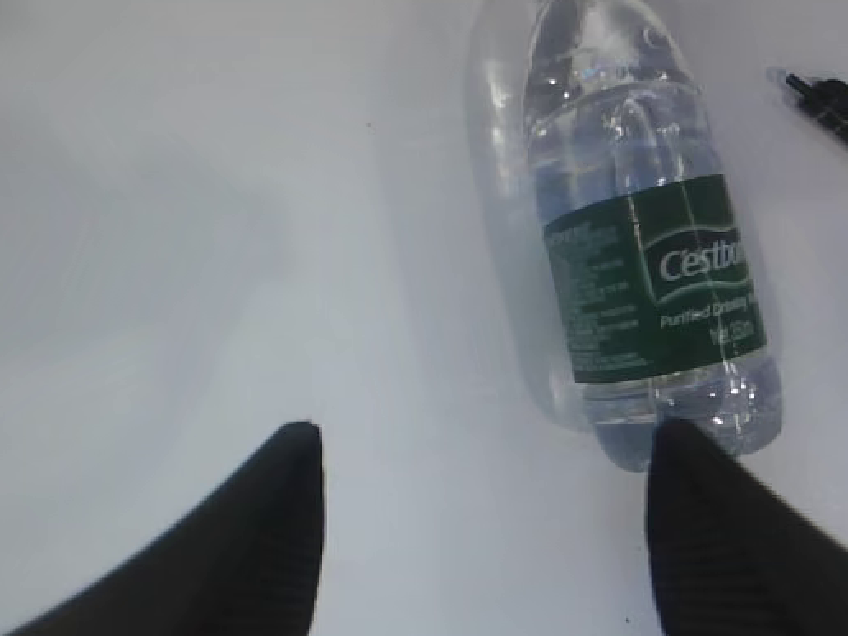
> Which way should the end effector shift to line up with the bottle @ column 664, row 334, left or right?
right
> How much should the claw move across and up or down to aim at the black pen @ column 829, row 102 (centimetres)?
right: 12.3, up: 2.3
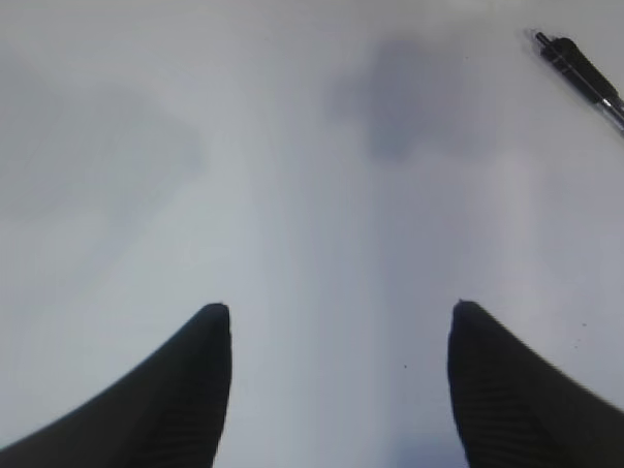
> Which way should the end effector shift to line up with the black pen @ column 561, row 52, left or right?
right
